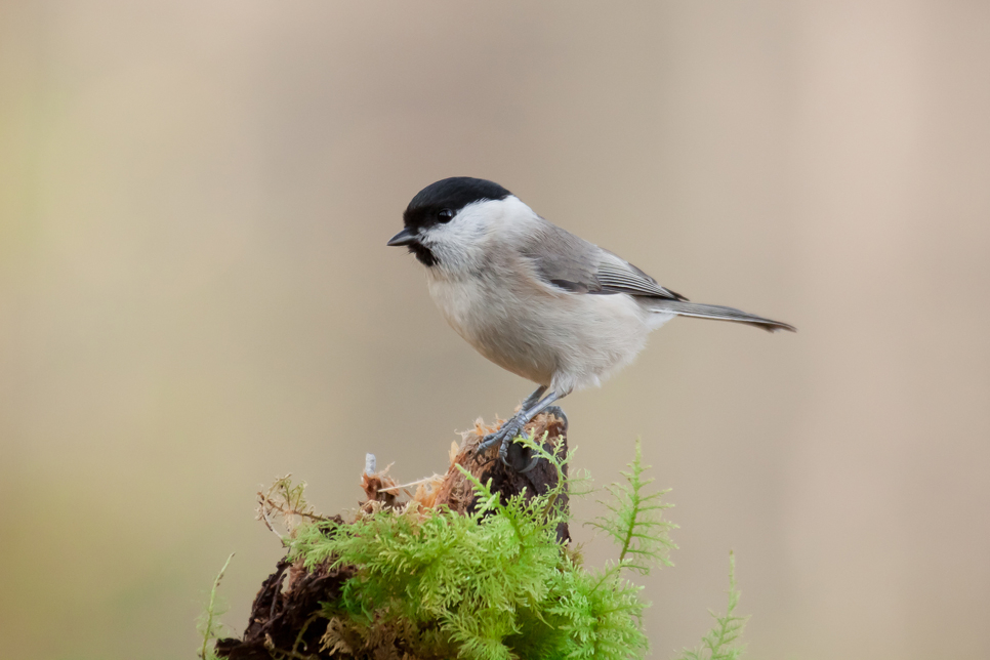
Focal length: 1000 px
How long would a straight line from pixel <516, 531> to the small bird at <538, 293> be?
I get 9.9 cm.
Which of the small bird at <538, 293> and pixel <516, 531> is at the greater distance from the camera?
The more distant is the small bird at <538, 293>.
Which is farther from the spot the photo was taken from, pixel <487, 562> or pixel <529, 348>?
The farther one is pixel <529, 348>.
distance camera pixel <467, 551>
The camera is 18.7 cm from pixel <467, 551>.
